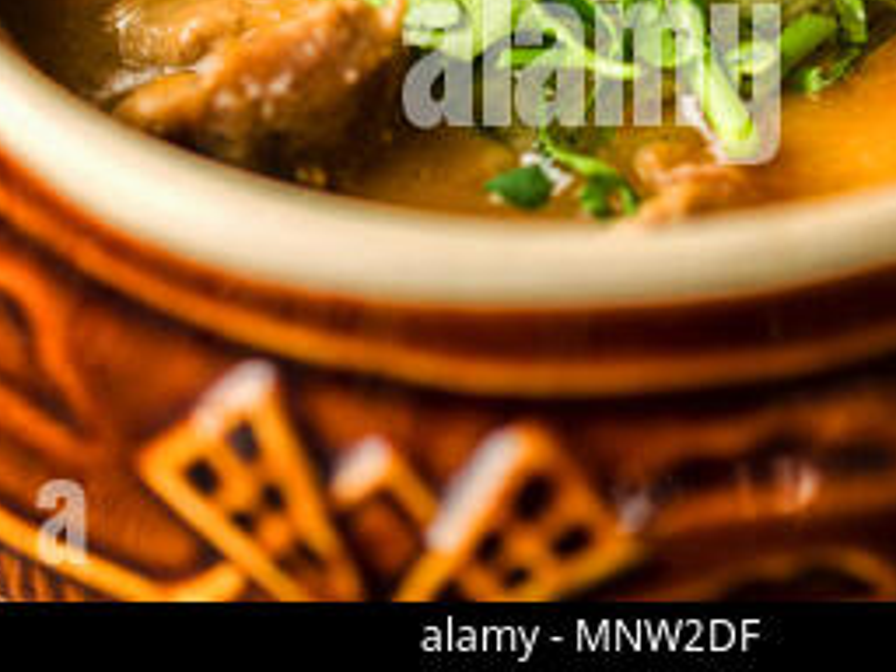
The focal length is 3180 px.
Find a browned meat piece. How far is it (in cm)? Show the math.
Position in the image: (288, 92)
Opposite edges: (124, 120), (404, 61)
Span in the image = √((404 − 124)² + (120 − 61)²) = 286 px
Physical span ≈ 2.1 cm
Depth = focal length × physical span / span in the image = 3180 × 2.1 / 286 = 23.3 cm
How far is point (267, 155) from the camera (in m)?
0.238
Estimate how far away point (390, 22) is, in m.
0.245
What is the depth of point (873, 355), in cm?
20.9
